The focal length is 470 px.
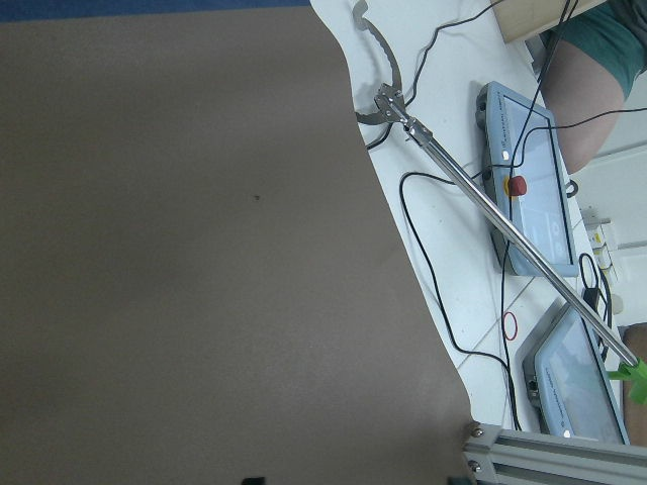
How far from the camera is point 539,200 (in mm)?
734

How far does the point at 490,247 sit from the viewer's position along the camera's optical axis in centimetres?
67.5

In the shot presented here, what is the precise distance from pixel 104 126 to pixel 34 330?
0.336ft

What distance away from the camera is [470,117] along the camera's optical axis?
69.3 cm

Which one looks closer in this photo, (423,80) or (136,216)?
(136,216)

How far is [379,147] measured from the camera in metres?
0.544

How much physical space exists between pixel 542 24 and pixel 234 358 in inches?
31.07

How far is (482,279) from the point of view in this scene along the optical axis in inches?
25.45

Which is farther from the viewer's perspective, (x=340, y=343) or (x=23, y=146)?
(x=340, y=343)

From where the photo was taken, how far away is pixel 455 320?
58.9cm

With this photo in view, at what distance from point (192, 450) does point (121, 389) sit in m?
0.049

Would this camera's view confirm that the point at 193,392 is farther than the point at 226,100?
No

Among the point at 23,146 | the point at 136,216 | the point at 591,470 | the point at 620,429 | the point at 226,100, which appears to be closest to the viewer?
the point at 23,146

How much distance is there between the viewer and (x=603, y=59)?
3.080 ft

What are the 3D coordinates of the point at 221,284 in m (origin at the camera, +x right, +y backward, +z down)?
(-0.057, -0.263, 0.022)

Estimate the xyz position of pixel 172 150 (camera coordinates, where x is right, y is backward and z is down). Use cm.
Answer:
(-8.3, -25.6, -5.2)

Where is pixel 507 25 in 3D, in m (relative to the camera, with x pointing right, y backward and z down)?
(0.318, -0.810, -0.379)

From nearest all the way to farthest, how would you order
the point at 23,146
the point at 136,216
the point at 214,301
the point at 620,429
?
the point at 23,146
the point at 136,216
the point at 214,301
the point at 620,429

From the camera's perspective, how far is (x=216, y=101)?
11.03 inches

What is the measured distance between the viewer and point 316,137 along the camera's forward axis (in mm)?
330

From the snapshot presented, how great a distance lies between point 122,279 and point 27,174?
0.204 ft

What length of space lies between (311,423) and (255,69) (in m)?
0.227

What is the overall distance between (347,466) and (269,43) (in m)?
0.282
